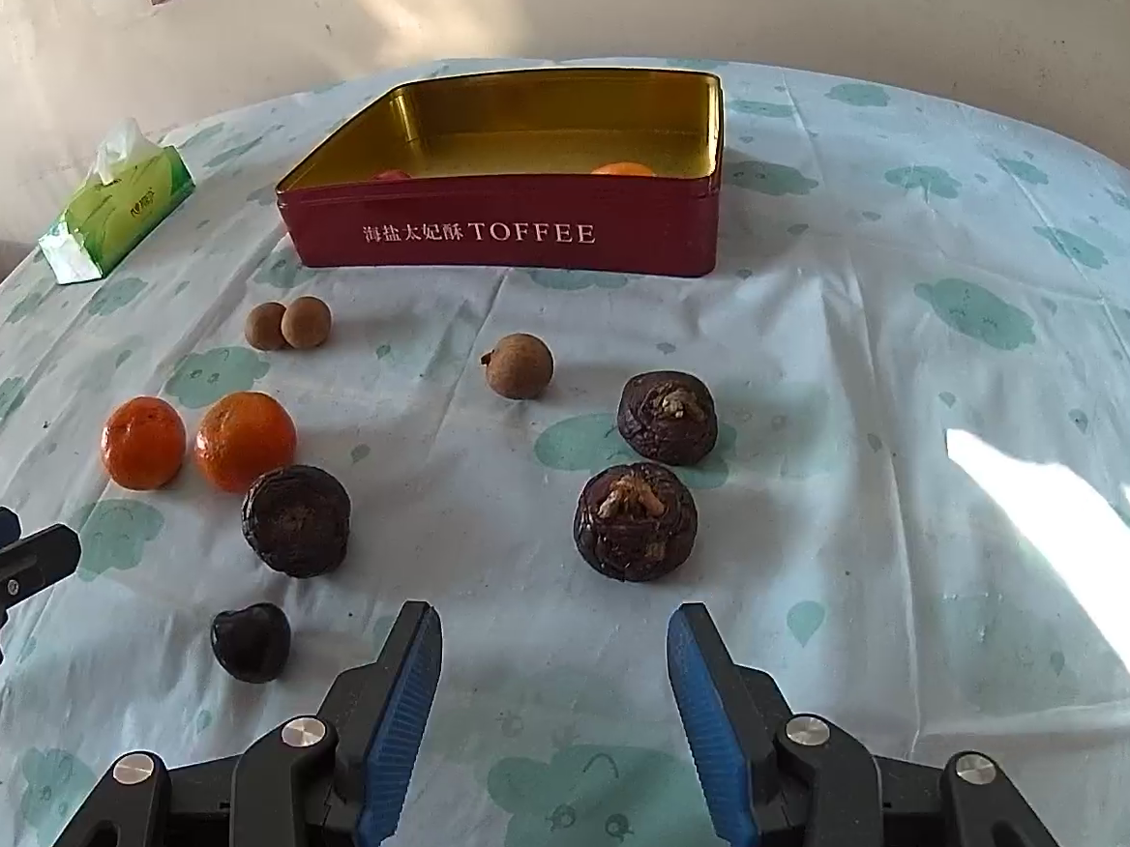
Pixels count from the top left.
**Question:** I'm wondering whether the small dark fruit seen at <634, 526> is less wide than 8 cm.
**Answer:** yes

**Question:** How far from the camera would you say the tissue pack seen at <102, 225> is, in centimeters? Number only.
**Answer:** 35.2

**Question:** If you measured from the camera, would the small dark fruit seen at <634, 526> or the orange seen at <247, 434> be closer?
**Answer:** small dark fruit

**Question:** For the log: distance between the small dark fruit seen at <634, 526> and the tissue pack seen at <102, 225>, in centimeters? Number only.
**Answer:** 48.0

